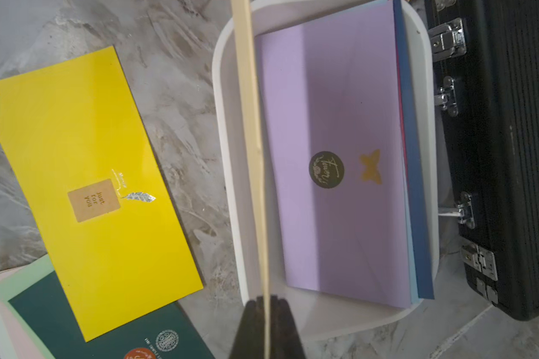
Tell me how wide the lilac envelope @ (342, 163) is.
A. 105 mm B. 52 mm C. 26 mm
A. 105 mm
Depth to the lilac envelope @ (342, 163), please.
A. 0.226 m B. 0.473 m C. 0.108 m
A. 0.226 m
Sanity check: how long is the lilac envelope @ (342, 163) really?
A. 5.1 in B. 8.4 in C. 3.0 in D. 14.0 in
B. 8.4 in
